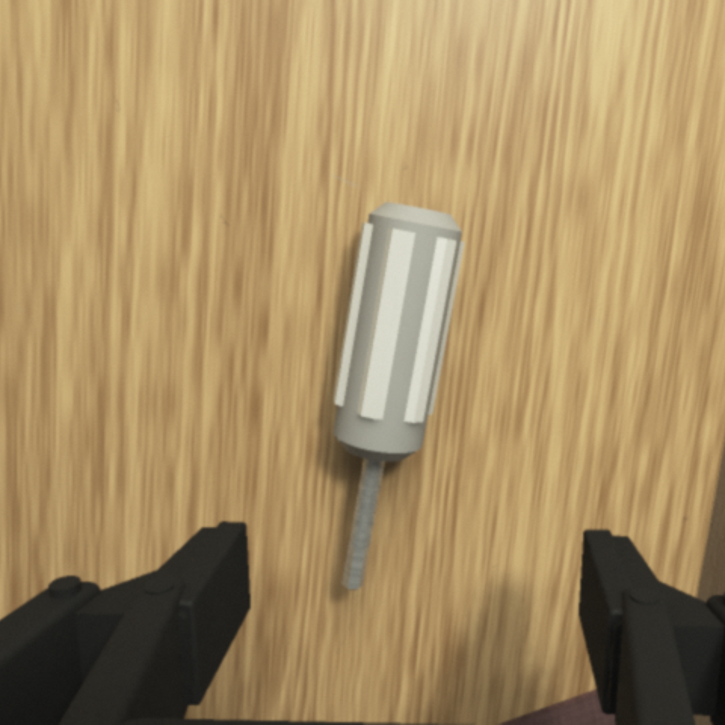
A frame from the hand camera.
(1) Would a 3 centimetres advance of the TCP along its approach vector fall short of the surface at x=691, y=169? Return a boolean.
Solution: true
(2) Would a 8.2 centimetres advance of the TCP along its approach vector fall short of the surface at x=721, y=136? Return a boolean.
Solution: false
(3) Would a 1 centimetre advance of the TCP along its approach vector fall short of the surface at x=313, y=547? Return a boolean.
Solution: true
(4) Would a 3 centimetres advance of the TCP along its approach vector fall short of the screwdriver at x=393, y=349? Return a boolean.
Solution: false
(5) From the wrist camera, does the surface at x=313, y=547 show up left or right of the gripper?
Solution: Aligning the TCP with the surface at x=313, y=547 requires a shift to the left.
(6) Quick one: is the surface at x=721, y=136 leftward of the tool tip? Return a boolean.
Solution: false
